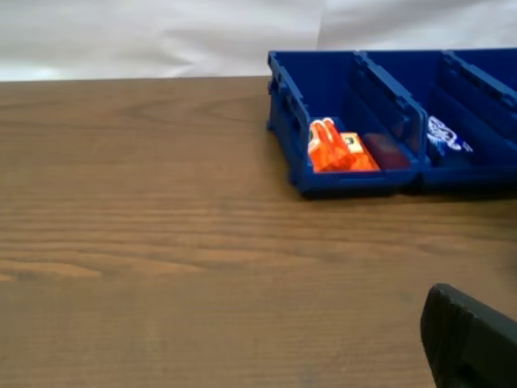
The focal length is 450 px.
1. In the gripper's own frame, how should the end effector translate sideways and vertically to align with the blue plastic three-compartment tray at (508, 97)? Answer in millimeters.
right: 251; down: 60
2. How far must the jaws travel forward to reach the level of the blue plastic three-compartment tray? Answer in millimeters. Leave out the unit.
310
